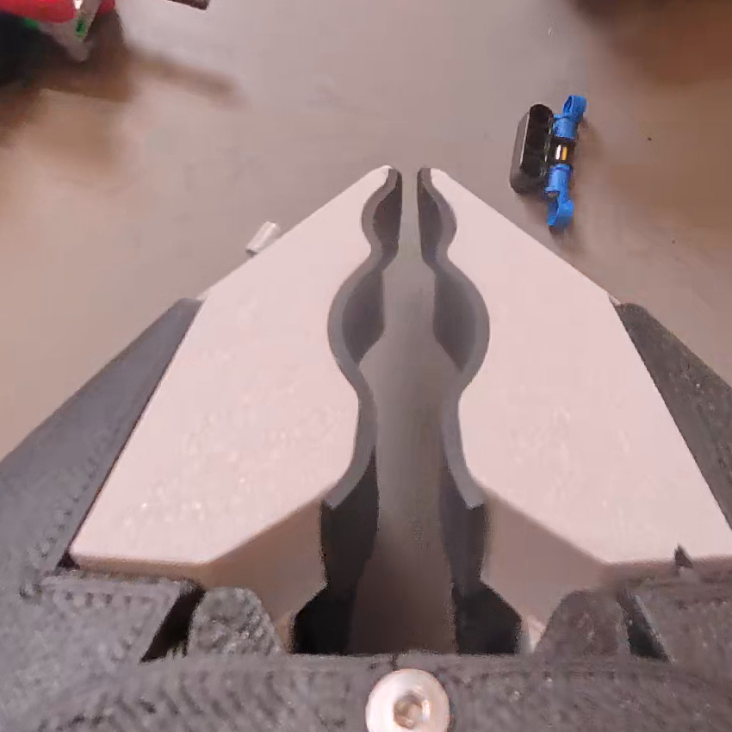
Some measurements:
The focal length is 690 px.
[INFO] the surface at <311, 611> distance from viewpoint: 150 mm.
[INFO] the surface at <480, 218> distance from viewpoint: 111 mm.
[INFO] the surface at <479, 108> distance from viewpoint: 177 mm.
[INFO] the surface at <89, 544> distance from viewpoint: 71 mm.
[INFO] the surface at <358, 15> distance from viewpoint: 176 mm.
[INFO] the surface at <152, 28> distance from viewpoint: 166 mm.
